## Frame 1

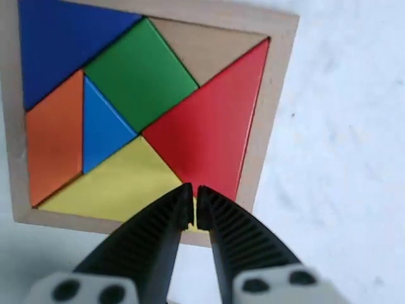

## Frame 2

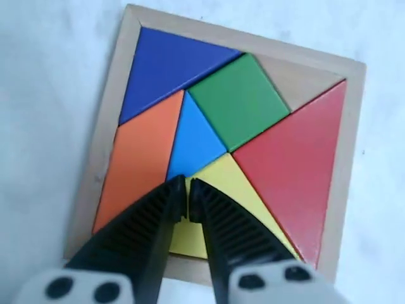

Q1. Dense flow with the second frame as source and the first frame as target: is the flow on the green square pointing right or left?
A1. left

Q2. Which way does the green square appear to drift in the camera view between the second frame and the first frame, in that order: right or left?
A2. left

